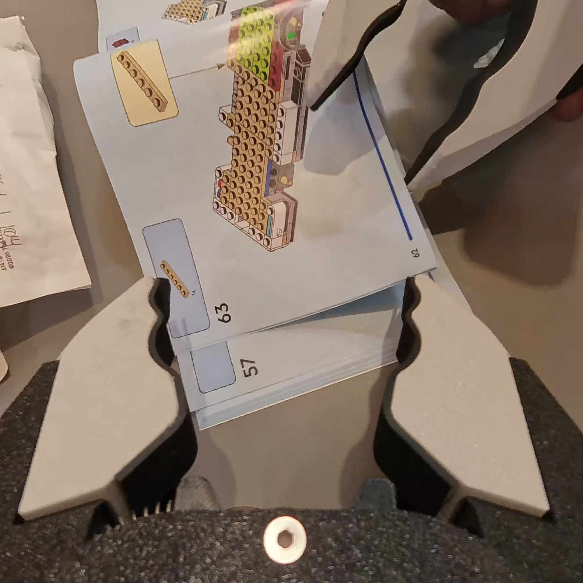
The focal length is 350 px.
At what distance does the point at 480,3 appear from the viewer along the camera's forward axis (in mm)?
159

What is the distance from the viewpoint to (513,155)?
0.181 m

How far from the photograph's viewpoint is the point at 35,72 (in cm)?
19.5

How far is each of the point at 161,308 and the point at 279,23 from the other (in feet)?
0.442

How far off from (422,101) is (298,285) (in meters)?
0.127

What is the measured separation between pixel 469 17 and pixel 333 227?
116 mm

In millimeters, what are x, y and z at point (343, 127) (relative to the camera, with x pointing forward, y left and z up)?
(165, -24, 76)

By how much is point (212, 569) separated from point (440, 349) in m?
0.068

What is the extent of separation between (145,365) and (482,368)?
0.262 feet

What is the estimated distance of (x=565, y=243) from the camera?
0.537 feet

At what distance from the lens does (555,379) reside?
146 millimetres

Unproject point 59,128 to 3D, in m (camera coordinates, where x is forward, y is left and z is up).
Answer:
(0.214, 0.140, 0.098)

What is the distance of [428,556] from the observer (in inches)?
1.86

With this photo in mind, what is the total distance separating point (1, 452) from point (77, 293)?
0.425ft

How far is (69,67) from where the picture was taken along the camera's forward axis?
230 mm

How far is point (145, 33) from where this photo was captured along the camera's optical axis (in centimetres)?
20.6

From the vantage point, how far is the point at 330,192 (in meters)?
0.164

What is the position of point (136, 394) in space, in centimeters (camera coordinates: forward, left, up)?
(7.6, 3.4, -2.2)
